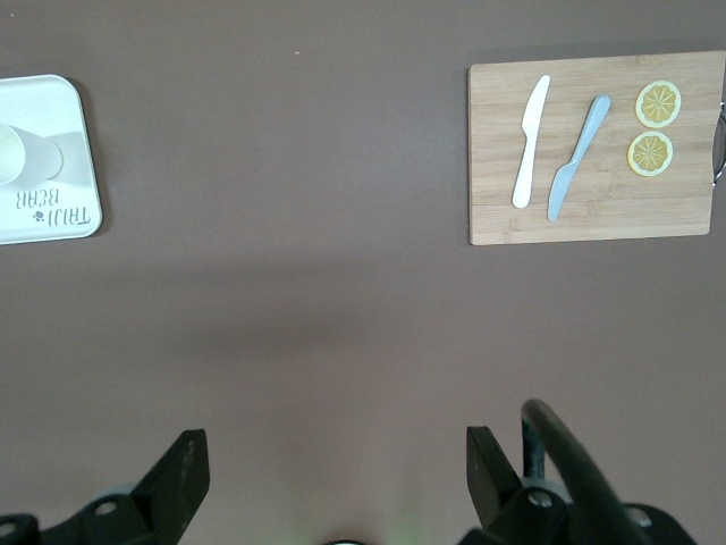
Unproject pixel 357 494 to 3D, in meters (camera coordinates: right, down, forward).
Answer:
(-0.012, 0.349, 0.693)

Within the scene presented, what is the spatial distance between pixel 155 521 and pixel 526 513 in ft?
0.305

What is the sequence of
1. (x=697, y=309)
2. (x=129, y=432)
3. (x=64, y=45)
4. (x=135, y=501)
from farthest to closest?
(x=129, y=432) → (x=697, y=309) → (x=64, y=45) → (x=135, y=501)

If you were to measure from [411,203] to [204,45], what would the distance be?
35.2cm

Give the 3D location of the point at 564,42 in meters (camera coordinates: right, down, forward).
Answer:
(0.264, -0.308, 0.577)

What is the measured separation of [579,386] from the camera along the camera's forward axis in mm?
657

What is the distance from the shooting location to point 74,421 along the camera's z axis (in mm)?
683

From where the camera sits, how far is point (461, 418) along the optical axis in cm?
66.9

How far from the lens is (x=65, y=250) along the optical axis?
2.096 feet

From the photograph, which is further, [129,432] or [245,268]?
[129,432]

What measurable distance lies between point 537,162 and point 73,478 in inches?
33.73

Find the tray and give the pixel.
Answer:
(45, 95)

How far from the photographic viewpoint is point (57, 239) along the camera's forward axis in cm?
63.4

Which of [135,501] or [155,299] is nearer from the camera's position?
[135,501]

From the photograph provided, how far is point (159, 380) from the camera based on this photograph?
669mm

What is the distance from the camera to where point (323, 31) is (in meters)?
0.583

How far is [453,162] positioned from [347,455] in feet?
1.536

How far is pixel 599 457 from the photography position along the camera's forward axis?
2.217 feet
